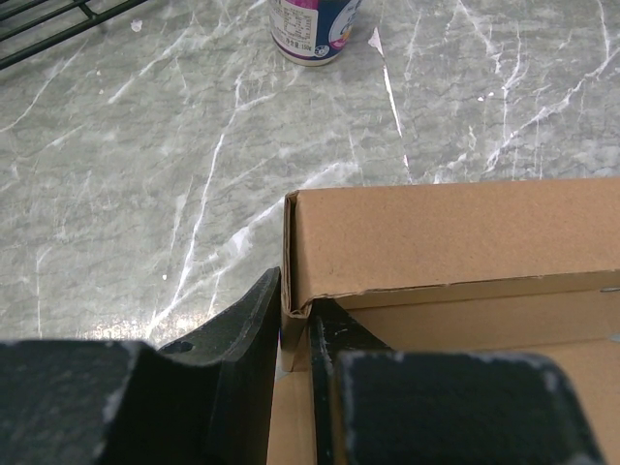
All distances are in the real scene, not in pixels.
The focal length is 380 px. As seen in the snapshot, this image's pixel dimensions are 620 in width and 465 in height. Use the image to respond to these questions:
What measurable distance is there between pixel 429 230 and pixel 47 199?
0.225m

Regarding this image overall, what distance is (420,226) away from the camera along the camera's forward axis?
95 mm

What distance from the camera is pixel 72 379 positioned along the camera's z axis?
0.106 ft

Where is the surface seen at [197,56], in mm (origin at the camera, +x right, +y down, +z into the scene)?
(-79, -127, 268)

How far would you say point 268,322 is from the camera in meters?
0.107

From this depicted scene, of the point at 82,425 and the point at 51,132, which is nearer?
the point at 82,425

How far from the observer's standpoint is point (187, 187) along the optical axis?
0.766 ft

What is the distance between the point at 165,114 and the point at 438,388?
0.848 ft

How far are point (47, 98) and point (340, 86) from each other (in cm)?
19.6

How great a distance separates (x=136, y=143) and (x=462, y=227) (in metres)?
0.215

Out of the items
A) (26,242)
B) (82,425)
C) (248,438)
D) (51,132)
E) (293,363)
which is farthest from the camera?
(51,132)

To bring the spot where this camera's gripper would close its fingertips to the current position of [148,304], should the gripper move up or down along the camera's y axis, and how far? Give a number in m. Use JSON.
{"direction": "down", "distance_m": 0.021}

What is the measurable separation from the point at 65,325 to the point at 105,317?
0.020m

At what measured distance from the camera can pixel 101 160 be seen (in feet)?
0.767

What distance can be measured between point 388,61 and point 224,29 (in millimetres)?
125

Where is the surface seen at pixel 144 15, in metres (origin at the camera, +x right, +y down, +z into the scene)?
(-0.120, -0.162, 0.276)

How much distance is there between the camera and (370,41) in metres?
0.289

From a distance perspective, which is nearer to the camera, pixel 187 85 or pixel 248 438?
pixel 248 438

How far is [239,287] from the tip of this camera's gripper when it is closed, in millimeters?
75

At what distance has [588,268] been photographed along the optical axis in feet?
0.308

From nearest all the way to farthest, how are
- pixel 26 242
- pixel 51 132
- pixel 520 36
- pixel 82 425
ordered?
pixel 82 425 → pixel 26 242 → pixel 51 132 → pixel 520 36

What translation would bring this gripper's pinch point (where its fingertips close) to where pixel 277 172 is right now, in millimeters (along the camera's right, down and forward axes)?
(-14, -57, 94)

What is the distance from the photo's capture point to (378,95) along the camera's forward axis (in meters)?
0.272

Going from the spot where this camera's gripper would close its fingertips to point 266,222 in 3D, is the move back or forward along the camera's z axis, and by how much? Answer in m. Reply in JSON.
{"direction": "forward", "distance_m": 0.082}

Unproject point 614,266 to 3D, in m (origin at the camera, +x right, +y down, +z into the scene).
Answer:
(0.078, 0.008, 0.095)

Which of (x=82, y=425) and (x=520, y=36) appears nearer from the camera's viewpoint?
(x=82, y=425)

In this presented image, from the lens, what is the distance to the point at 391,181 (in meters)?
0.249
